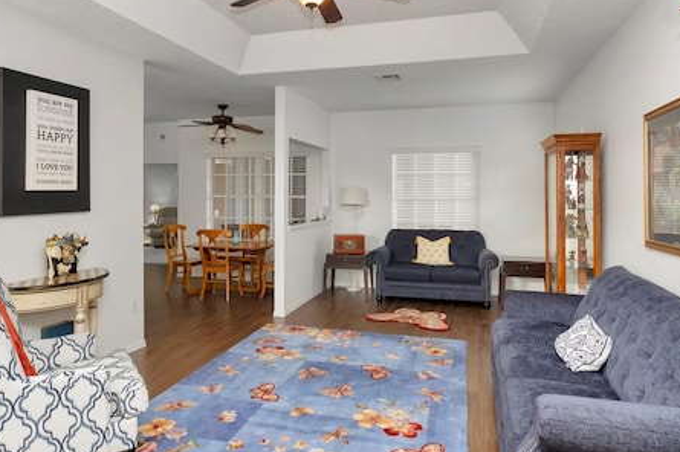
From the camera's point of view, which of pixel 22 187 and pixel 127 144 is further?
pixel 127 144

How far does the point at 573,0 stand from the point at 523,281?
4.40m

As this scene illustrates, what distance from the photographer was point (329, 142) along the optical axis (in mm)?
7458

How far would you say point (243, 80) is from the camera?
5161mm

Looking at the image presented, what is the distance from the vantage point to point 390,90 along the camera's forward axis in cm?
582

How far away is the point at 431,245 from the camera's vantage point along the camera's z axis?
6724 mm

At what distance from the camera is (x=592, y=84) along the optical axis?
454cm

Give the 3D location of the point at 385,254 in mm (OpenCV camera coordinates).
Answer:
(599, 363, 6526)

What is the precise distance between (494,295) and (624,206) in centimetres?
329

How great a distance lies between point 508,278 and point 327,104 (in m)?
3.46

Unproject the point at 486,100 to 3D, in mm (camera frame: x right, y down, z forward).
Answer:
(1958, -1698, 6506)

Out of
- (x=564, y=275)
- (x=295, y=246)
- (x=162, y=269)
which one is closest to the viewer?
(x=564, y=275)

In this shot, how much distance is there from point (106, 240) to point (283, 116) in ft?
8.11

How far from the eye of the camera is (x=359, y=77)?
16.7 ft

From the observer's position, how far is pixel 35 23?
324 centimetres

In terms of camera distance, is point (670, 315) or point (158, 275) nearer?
point (670, 315)

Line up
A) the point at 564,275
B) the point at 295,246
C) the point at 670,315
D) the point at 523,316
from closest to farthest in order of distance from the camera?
the point at 670,315
the point at 523,316
the point at 564,275
the point at 295,246

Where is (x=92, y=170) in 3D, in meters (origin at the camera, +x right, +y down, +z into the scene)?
(-1.99, -0.45, 3.82)

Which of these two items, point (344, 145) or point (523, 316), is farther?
point (344, 145)

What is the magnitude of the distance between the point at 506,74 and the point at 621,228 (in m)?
2.10

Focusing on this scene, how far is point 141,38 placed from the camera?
370 cm

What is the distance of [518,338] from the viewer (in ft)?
10.7

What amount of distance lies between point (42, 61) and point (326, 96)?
11.5ft
